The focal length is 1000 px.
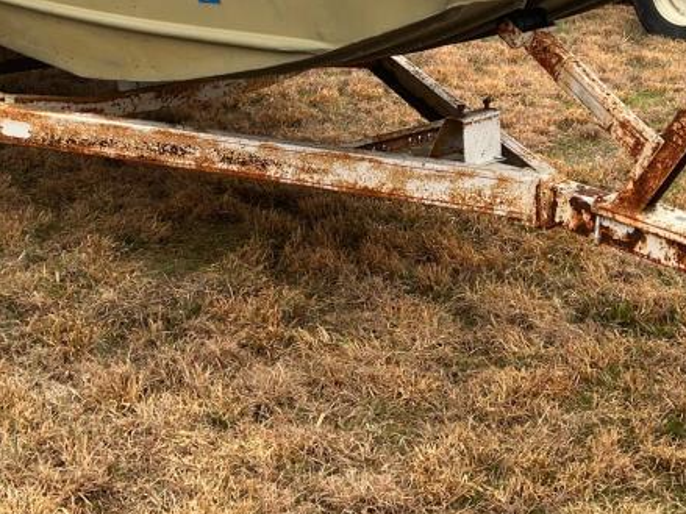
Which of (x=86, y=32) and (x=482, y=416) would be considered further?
(x=86, y=32)

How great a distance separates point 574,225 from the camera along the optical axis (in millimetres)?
2620

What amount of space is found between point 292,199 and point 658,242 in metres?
1.93

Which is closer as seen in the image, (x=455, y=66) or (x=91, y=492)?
(x=91, y=492)

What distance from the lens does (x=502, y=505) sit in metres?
2.37

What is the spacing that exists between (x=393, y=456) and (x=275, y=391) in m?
0.41

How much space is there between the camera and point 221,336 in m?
3.07

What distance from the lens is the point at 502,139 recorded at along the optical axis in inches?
134

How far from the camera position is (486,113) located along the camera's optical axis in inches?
128

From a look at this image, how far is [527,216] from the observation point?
2678 mm

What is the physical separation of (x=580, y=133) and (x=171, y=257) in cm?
233

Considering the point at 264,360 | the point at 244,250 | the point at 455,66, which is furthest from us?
the point at 455,66

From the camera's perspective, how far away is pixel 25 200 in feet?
13.2

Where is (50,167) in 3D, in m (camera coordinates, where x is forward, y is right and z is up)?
(4.36, -1.26, 0.39)

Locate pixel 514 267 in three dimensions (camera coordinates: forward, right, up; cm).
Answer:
(353, 61, -3)

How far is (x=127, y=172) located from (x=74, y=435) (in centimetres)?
195

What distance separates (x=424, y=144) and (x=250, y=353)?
106 cm

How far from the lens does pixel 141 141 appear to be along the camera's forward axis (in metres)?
3.13

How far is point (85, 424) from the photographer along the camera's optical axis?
8.65 feet

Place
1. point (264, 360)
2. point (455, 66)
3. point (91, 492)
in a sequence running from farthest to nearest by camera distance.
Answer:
point (455, 66) > point (264, 360) > point (91, 492)

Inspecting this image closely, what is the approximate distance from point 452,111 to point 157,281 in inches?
48.8

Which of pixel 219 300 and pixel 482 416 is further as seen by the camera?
pixel 219 300

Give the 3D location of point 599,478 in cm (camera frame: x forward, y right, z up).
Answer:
(246, 62, -53)
